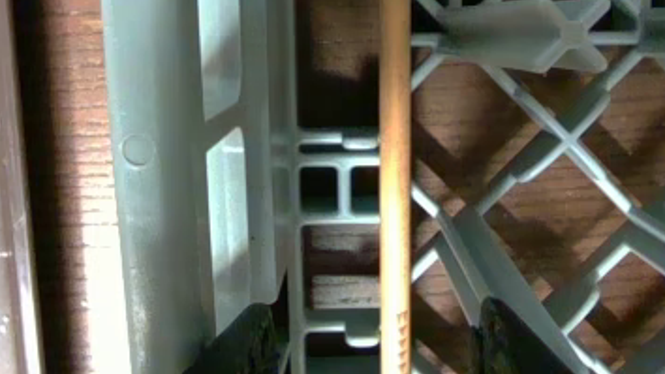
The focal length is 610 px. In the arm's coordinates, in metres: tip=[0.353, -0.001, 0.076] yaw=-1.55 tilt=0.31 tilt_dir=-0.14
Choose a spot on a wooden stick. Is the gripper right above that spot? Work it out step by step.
Wooden stick: at (401, 168)
Where the gripper would land: (351, 231)
Error right in the image: about 0.011 m
Error up in the image: about 0.018 m
Image right, in the arm's axes = (cos(yaw), sin(yaw)) = (cos(-1.55), sin(-1.55)) = (0.021, -1.000)
Image up, in the arm's axes = (-sin(yaw), cos(yaw)) = (1.000, 0.021)
Move = error right * image right + error up * image up = 0.011 * (0.021, -1.000) + 0.018 * (1.000, 0.021) = (0.018, -0.011) m
Target = tip + move = (0.353, -0.001) + (0.018, -0.011) = (0.371, -0.012) m
Length of the move = sqrt(0.018^2 + (-0.011)^2) = 0.021 m
Lined up (within 0.02 m)? 0.021 >= 0.02, so no
